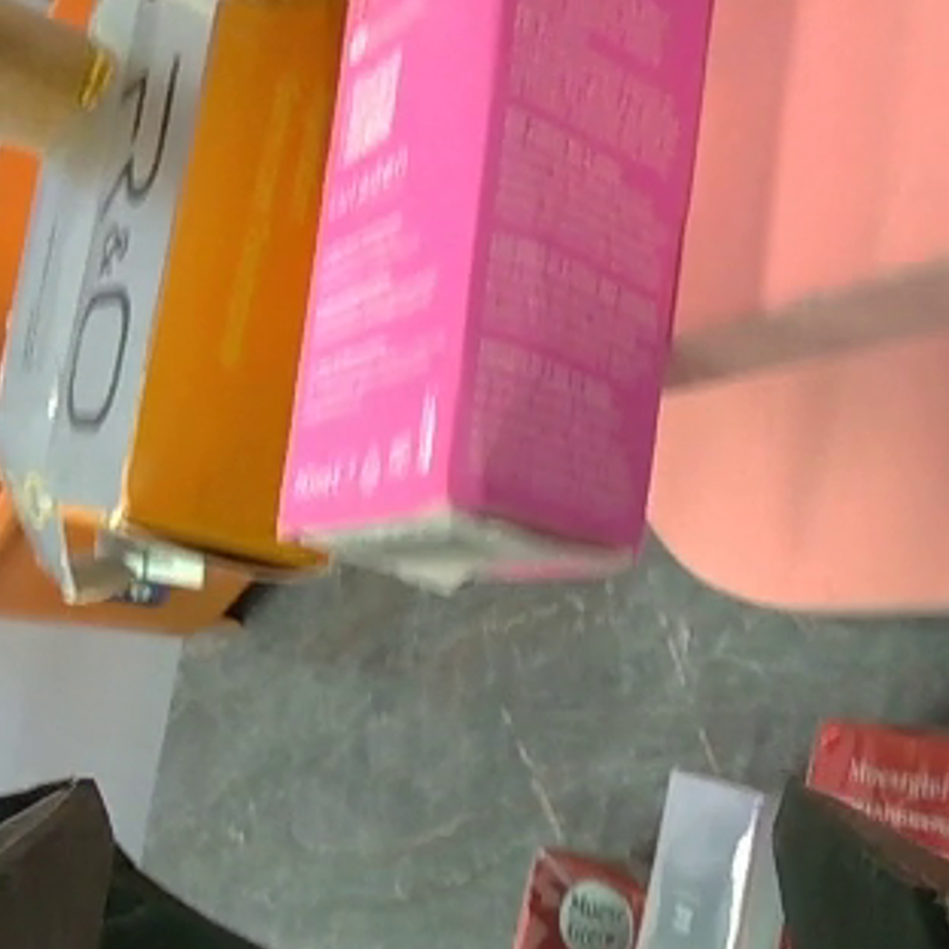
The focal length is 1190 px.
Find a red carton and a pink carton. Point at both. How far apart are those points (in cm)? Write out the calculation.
Red carton: at (579, 907), depth ≈ 37.3 cm
Pink carton: at (527, 56), depth ≈ 13.0 cm
Difference across the image ≈ 14.8 cm
Depth difference = 37.3 - 13.0 = 24.3 cm
Total distance = sqrt(difference across the image^2 + depth difference^2) = sqrt(14.8^2 + 24.3^2) = 28.5 cm
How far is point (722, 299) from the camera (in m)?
0.140
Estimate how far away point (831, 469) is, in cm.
33.0
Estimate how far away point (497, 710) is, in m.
0.485
